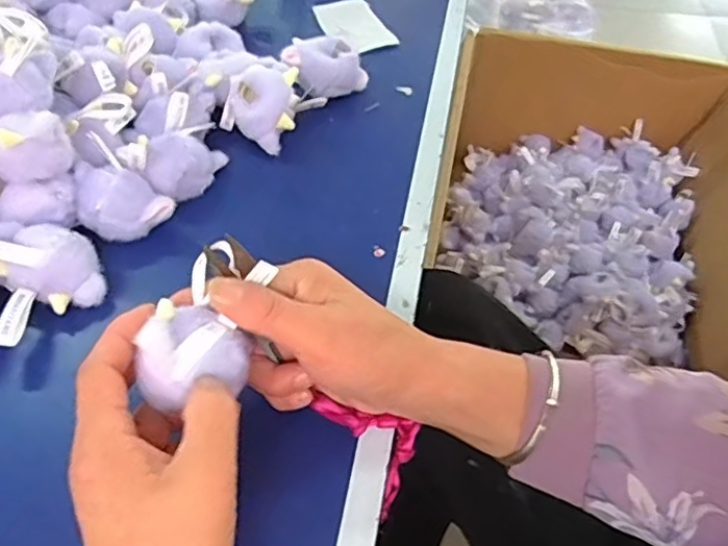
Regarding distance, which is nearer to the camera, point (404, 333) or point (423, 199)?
point (404, 333)

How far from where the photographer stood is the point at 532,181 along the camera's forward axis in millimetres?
1144

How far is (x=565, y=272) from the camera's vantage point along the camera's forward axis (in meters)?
1.067

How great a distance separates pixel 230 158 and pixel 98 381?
0.264 m

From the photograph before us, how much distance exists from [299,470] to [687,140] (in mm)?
1067

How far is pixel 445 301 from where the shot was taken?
0.499 m

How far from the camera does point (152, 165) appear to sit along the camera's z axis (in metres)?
0.460

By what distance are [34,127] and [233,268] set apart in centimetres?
18.4

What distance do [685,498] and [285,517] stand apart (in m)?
0.210

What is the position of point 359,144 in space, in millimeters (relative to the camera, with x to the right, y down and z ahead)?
(-4, -107, 543)

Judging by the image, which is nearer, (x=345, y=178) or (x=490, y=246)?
(x=345, y=178)

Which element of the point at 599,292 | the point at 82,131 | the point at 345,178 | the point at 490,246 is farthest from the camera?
the point at 490,246

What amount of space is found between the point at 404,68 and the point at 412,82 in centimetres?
2.5

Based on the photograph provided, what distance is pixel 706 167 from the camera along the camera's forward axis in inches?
43.71

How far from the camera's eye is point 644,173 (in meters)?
1.177

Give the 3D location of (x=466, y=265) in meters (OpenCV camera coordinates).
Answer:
(0.171, -0.013, 1.105)

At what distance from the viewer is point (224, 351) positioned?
12.18 inches

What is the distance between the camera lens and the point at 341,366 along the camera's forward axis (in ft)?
1.052

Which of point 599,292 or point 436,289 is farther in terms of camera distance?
point 599,292

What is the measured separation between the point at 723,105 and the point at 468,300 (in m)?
0.853

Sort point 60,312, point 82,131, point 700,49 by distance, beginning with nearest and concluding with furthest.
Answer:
1. point 60,312
2. point 82,131
3. point 700,49

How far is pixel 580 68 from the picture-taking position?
45.38 inches

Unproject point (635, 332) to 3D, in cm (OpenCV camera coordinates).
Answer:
(40.4, 8.9, 99.4)
